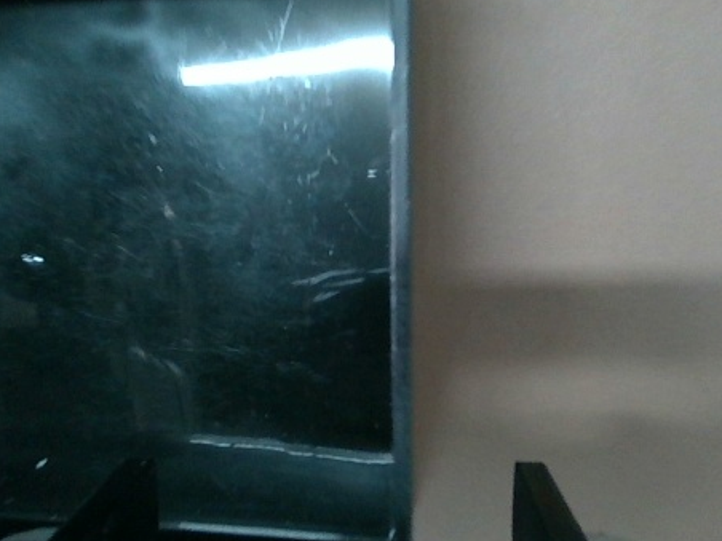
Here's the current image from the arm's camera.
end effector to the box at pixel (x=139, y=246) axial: 89 millimeters
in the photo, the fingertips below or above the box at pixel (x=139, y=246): below
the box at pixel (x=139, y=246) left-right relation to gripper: left
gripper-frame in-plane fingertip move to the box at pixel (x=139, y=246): left: 85 millimeters, up: 53 millimeters
